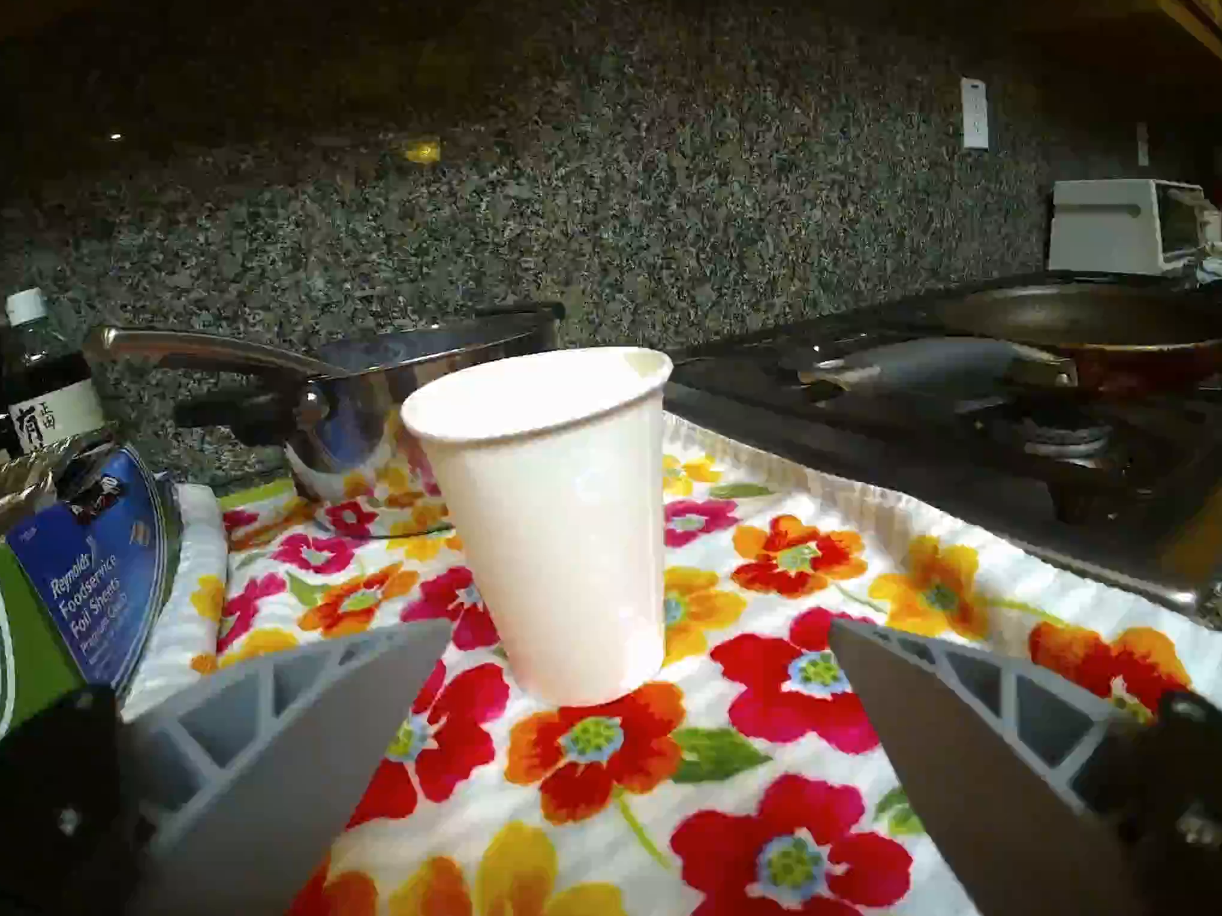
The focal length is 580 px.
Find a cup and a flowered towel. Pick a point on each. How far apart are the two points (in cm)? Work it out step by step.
Cup: at (544, 452), depth ~ 14.9 cm
Flowered towel: at (694, 865), depth ~ 13.1 cm
Gap across the image ~ 10.6 cm
Depth gap = 14.9 - 13.1 = 1.8 cm
Distance = sqrt(gap across the image**2 + depth gap**2) = sqrt(10.6**2 + 1.8**2) = 10.8 cm
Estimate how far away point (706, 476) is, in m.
0.369
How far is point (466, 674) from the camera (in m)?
0.218
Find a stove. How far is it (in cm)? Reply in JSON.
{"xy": [1136, 494], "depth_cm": 22.3}
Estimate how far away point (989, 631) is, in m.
0.190
